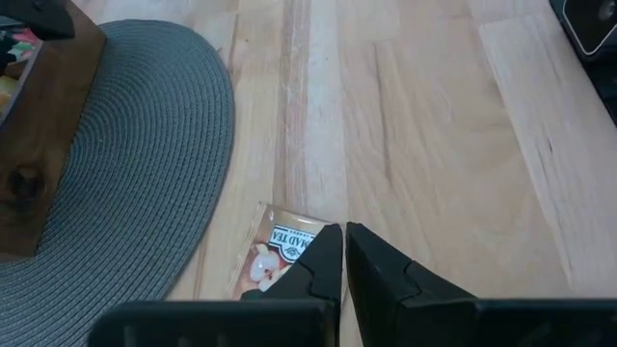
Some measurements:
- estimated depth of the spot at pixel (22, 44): 9.8 inches
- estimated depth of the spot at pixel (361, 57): 8.9 inches
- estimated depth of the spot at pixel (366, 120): 8.1 inches
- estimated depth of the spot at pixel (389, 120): 7.9 inches
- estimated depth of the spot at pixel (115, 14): 14.0 inches
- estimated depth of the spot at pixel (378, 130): 7.9 inches
